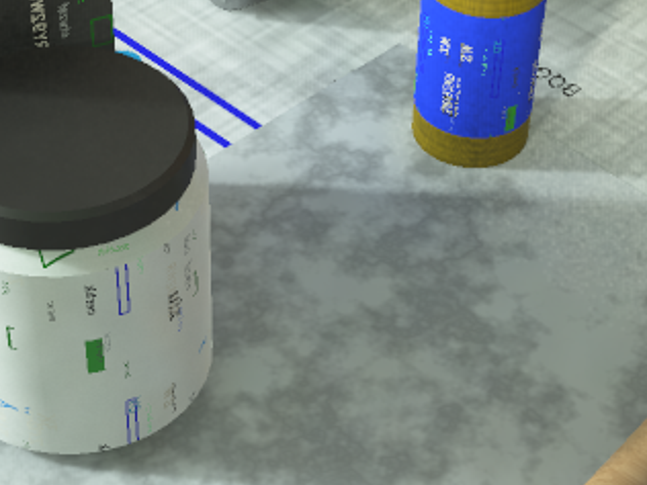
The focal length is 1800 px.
The z-distance from the camera to the jar seen at (68, 246) is 51 cm.
Of the pair pixel (84, 250) and pixel (308, 320), the one farther out is pixel (308, 320).
Taking depth into account, pixel (641, 447) and the jar seen at (68, 246) are 18 cm apart.
The image puts pixel (641, 447) at a depth of 55 cm.
The distance of pixel (562, 432) from pixel (138, 50) is about 25 cm.
Comparing pixel (562, 432) with pixel (138, 50), the object at greater depth is pixel (138, 50).
Pixel (639, 113) lies at roughly 71 cm from the camera.
Measured from the camera, pixel (533, 463) is 58 cm away.
